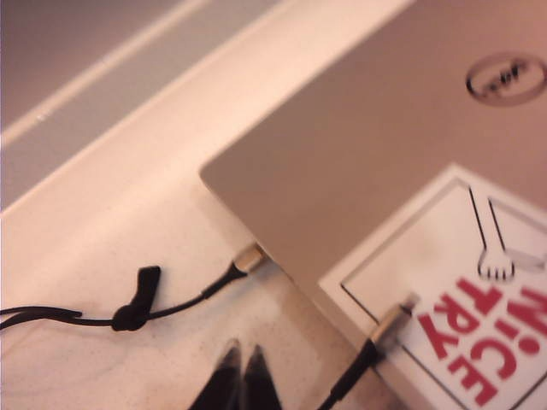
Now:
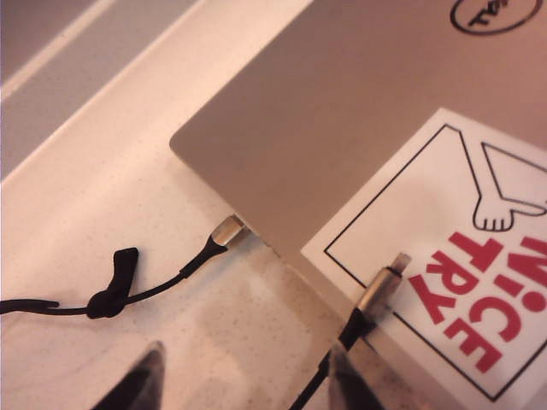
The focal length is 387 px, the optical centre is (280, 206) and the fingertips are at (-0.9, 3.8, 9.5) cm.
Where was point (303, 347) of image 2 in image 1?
[314, 373]
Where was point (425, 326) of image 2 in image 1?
[430, 361]
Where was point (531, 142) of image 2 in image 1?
[533, 202]
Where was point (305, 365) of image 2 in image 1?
[315, 389]
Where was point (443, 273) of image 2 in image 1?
[448, 314]
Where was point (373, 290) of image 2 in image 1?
[386, 325]
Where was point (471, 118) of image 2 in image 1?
[479, 174]
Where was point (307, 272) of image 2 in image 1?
[324, 303]
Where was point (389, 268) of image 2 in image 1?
[401, 307]
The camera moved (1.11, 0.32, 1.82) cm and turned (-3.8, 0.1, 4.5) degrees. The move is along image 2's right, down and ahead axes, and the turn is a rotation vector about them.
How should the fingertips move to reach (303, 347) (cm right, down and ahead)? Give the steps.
Same point in image 1: (314, 373)
Lens distortion: small
Without the rotation = (314, 373) rotated by (3.8, -0.1, -4.5) degrees = (324, 340)
Parallax in x = 324 − 303 = 21 px
Pixels from centre = 324 − 280 = 44 px
Depth = (focal length × move right − pixels from centre × move ahead) / parallax = (387 × 1.11 − 44 × 1.82) / 21 = (429.57 − 80.08) / 21 = 349.49 / 21 = 16.6 cm
Right of the camera = (x − centre x) × depth / focal length = (303 − 280) × 16.6 / 387 = 1.0 cm
Down from the camera = (y − centre y) × depth / focal length = (347 − 206) × 16.6 / 387 = 6.0 cm
From the fingertips = (right, down, depth) − fingertips = (1.0, 6.0, 16.6) − (-0.9, 3.8, 9.5) = (1.9, 2.2, 7.1) cm
Between the fingers? no
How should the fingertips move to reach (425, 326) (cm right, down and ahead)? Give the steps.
Same point in image 1: (430, 361)
Lens distortion: small
Without the rotation = (430, 361) rotated by (3.8, -0.1, -4.5) degrees = (436, 320)
Parallax in x = 436 − 425 = 11 px
Pixels from centre = 436 − 280 = 156 px
Depth = (focal length × move right − pixels from centre × move ahead) / parallax = (387 × 1.11 − 156 × 1.82) / 11 = (429.57 − 283.92) / 11 = 145.65 / 11 = 13.2 cm
Right of the camera = (x − centre x) × depth / focal length = (425 − 280) × 13.2 / 387 = 4.9 cm
Down from the camera = (y − centre y) × depth / focal length = (326 − 206) × 13.2 / 387 = 4.1 cm
From the fingertips = (right, down, depth) − fingertips = (4.9, 4.1, 13.2) − (-0.9, 3.8, 9.5) = (5.8, 0.3, 3.7) cm
Between the fingers? no
